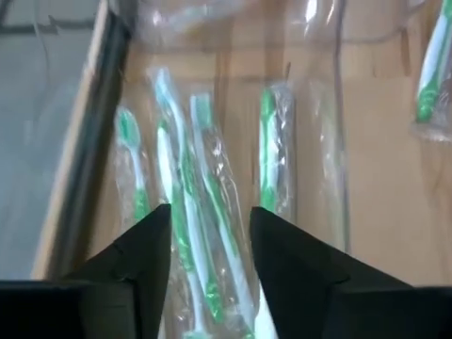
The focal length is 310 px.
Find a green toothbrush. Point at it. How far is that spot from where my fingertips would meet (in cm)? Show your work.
Where the fingertips would meet: pixel (213, 225), depth ≈ 11.0 cm
Green toothbrush: pixel (435, 64), depth ≈ 20.7 cm
Forward = object depth − fingertip depth = 20.7 − 11.0 = 9.7 cm
Right of the fingertips ≈ 16.2 cm
Down from the fingertips ≈ -9.3 cm
Total distance = √(forward² + right² + down²) = √(9.7² + 16.2² + (-9.3)²) = 21.0 cm
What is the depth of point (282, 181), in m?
0.21
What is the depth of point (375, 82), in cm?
22.1
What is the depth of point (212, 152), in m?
0.22
